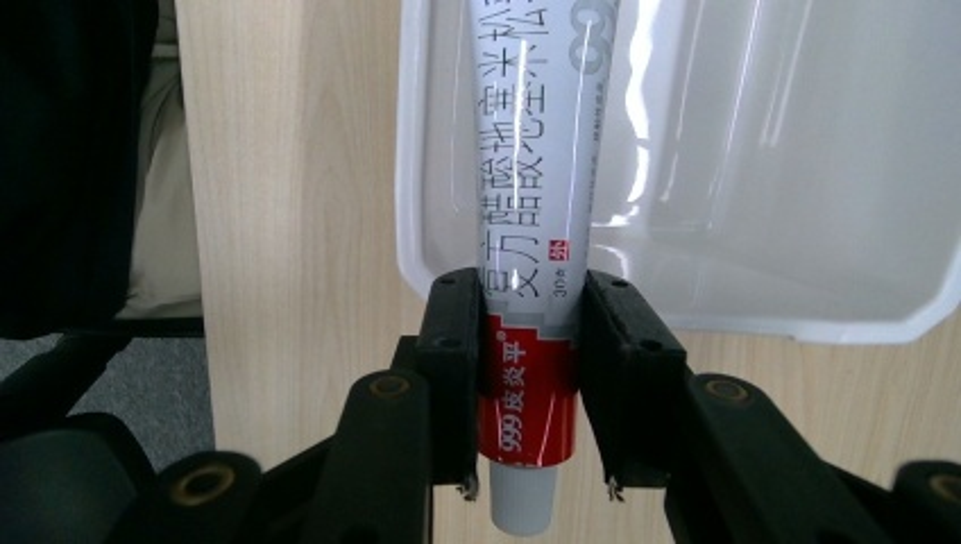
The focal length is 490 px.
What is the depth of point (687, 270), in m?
0.284
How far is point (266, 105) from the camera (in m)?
0.240
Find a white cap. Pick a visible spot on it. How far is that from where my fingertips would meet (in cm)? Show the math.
Where the fingertips would meet: pixel (518, 300), depth ≈ 11.2 cm
White cap: pixel (522, 486), depth ≈ 9.6 cm
Forward = object depth − fingertip depth = 9.6 − 11.2 = -1.6 cm
Right of the fingertips ≈ -0.1 cm
Down from the fingertips ≈ 3.5 cm
Total distance = √(forward² + right² + down²) = √((-1.6)² + (-0.1)² + 3.5²) = 3.8 cm
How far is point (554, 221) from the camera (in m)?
0.085
